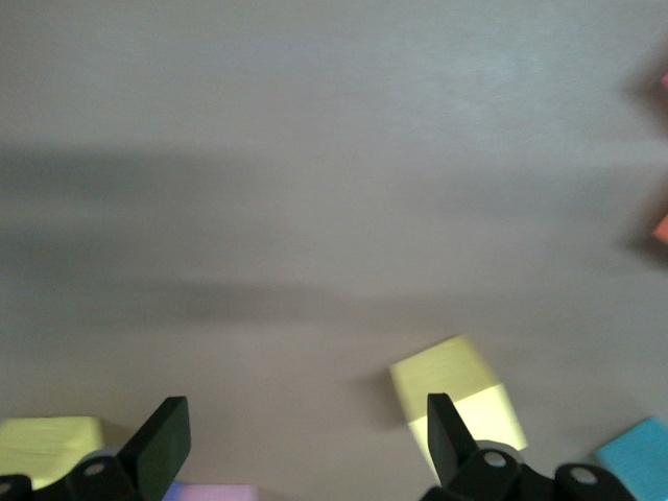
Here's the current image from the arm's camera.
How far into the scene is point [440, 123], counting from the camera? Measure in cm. 26 cm
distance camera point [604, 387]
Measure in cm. 34 cm
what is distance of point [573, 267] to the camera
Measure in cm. 30 cm
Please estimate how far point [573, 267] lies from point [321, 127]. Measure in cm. 21 cm
